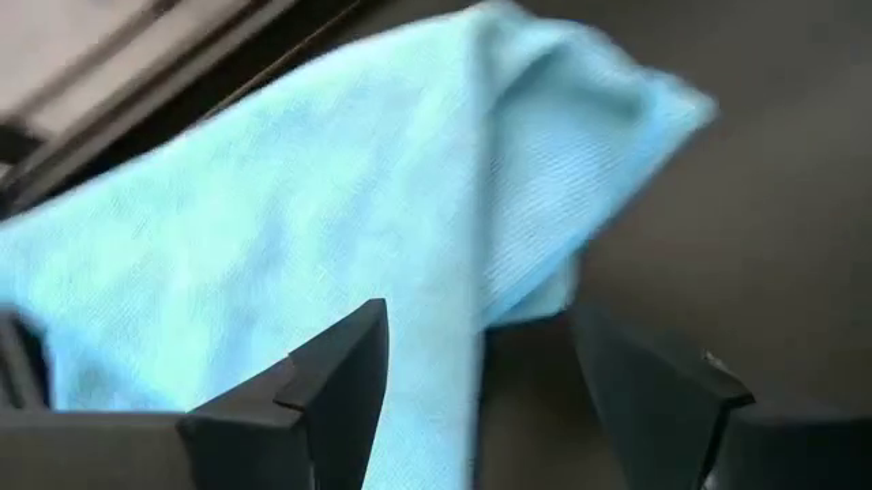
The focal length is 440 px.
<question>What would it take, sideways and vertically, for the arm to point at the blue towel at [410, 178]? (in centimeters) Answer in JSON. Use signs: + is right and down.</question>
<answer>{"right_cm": -2.0, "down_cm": -2.6}</answer>
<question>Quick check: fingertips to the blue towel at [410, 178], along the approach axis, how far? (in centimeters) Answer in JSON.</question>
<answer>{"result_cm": 5.6}</answer>
